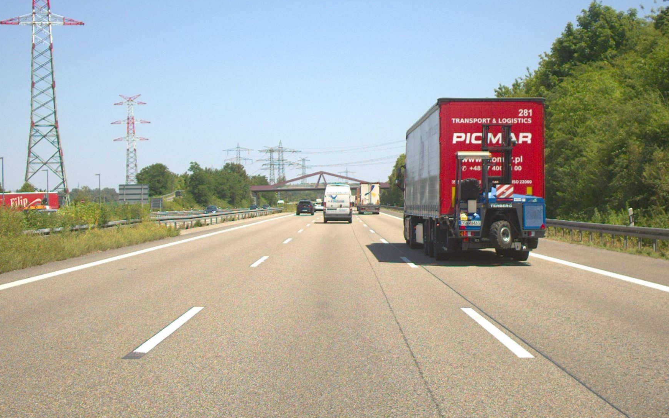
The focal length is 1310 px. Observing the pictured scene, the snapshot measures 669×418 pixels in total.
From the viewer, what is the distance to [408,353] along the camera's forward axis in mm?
13049

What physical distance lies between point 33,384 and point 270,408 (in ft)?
7.59

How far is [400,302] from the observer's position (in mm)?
19619

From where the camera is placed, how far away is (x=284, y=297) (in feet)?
67.7

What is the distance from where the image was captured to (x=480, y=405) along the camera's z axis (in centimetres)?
981

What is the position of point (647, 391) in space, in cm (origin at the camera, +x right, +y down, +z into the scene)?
(254, 148, 1067)

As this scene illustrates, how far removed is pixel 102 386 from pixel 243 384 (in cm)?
114

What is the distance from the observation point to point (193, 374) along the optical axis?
1152cm

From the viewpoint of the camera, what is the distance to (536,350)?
1337 cm

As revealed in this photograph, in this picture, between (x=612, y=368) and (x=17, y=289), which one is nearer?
(x=612, y=368)

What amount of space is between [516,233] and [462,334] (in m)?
14.7

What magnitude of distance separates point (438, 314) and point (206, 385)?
7.30 meters

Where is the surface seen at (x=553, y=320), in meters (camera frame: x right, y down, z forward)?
(2.82, 1.42, 16.87)

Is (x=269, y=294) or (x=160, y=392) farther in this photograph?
(x=269, y=294)

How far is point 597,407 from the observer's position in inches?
383

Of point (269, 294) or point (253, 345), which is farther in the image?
point (269, 294)

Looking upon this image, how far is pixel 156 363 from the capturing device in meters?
12.2

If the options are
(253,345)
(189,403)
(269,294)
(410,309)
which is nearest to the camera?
(189,403)

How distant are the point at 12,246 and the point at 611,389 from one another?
1987 cm

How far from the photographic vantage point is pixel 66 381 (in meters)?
11.0

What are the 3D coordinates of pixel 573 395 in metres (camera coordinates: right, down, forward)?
(1.87, 1.45, 10.25)

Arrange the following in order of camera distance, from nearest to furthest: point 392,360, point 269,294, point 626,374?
1. point 626,374
2. point 392,360
3. point 269,294

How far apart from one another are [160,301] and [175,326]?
413 centimetres
